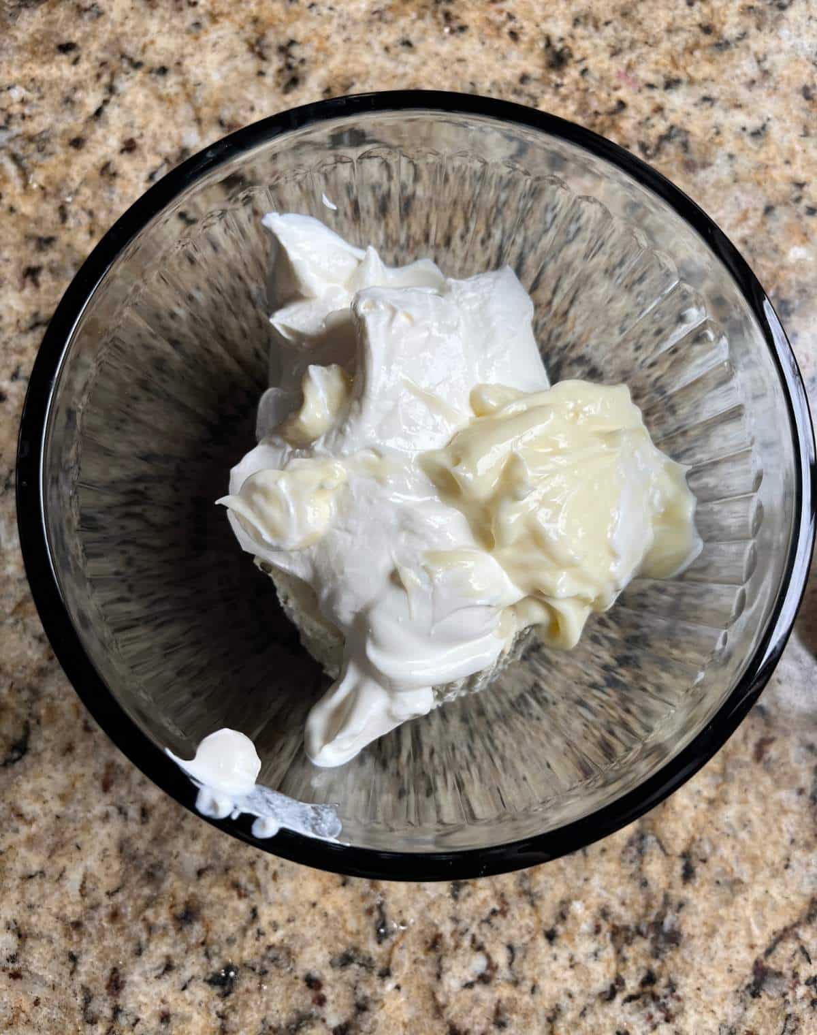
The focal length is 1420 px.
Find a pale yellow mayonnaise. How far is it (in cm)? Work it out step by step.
Position in the image: (566, 499)
Endpoints: (472, 406), (661, 577)
Span in pixels = √((661 − 472)² + (577 − 406)²) = 255 px
True span ≈ 6.6 cm
Distance = focal length × true span / span in pixels = 1420 × 6.6 / 255 = 36.8 cm
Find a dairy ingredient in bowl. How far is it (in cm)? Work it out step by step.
Position in the image: (434, 483)
Endpoints: (310, 217), (504, 656)
Span in pixels = √((504 − 310)² + (656 − 217)²) = 480 px
True span ≈ 12.4 cm
Distance = focal length × true span / span in pixels = 1420 × 12.4 / 480 = 36.7 cm
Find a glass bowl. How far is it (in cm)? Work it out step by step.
Position in the image: (192, 420)
Endpoints: (36, 377), (801, 581)
Span in pixels = √((801 − 36)² + (581 − 377)²) = 792 px
True span ≈ 23.0 cm
Distance = focal length × true span / span in pixels = 1420 × 23.0 / 792 = 41.2 cm
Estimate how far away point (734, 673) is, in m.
0.397
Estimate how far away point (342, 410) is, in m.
0.368
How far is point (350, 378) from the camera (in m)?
0.375
